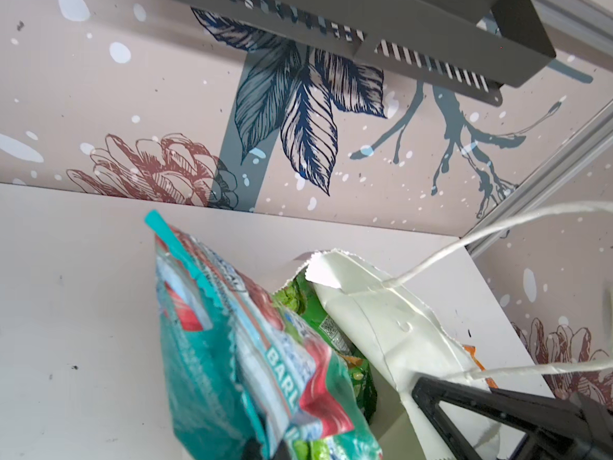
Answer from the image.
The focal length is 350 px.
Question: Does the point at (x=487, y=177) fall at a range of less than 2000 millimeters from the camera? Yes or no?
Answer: yes

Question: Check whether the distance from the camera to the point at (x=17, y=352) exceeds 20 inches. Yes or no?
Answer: no

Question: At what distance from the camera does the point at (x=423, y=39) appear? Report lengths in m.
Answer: About 0.333 meters from the camera.

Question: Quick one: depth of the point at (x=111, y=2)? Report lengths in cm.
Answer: Roughly 38.0 centimeters.

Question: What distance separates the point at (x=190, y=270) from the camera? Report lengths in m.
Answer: I'd say 0.091 meters.

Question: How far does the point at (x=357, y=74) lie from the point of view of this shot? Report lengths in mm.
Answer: Its depth is about 536 millimeters.

